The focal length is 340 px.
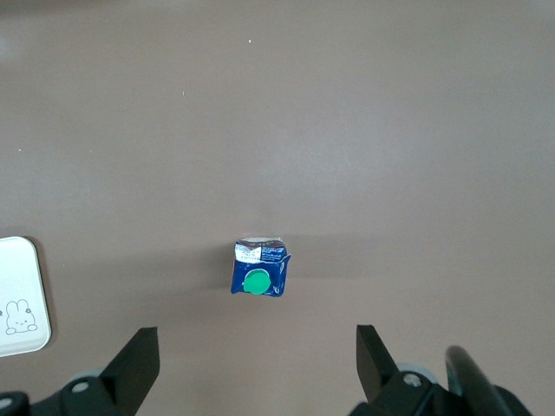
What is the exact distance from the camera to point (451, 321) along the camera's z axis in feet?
2.09

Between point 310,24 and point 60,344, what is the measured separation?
772 mm

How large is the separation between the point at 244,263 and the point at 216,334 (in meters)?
0.28

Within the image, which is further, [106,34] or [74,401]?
[106,34]

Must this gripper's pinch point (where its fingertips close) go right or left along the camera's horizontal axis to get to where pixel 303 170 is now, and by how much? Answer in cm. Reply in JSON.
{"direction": "right", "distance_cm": 5.4}

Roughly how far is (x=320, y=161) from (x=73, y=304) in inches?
21.48

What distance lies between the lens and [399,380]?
4.20 inches

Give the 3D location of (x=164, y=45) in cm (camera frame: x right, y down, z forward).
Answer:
(-21.4, -30.5, 61.9)

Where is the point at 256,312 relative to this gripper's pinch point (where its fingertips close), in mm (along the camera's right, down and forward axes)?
(-34, 137, 475)

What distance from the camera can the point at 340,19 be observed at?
0.61 meters

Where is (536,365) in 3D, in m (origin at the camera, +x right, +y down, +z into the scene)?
(0.494, 0.300, 0.641)

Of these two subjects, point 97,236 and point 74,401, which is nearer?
point 74,401

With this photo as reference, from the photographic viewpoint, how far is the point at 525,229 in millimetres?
629

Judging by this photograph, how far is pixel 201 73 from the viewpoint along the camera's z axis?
0.62 metres

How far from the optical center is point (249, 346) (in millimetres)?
642

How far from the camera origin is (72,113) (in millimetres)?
625

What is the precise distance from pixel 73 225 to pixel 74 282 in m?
0.11

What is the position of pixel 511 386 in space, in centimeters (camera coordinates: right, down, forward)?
(44.7, 34.2, 64.3)

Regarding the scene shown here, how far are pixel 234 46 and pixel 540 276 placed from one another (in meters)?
0.72

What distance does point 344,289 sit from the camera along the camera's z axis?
63.6 cm

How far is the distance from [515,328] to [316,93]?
23.14 inches

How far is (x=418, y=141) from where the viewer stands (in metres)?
0.62

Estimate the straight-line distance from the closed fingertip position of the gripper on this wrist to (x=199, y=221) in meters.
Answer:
0.49

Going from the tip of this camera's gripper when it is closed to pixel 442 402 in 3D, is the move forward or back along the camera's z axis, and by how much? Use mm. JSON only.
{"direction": "back", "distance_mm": 64}

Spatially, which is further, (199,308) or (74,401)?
(199,308)
